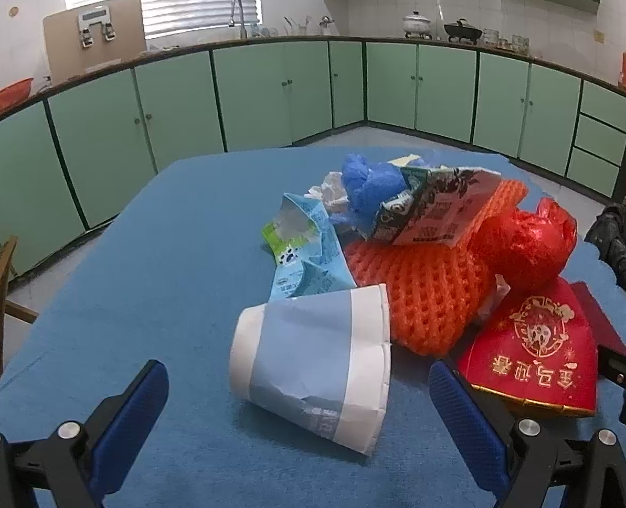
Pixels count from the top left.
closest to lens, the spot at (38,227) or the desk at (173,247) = desk at (173,247)
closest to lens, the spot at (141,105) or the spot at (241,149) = spot at (141,105)
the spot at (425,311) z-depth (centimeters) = 16
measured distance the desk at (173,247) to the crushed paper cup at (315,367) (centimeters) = 22
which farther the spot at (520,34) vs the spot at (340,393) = spot at (520,34)
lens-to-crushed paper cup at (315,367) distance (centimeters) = 14
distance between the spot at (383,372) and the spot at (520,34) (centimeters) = 275
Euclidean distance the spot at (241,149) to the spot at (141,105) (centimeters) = 66
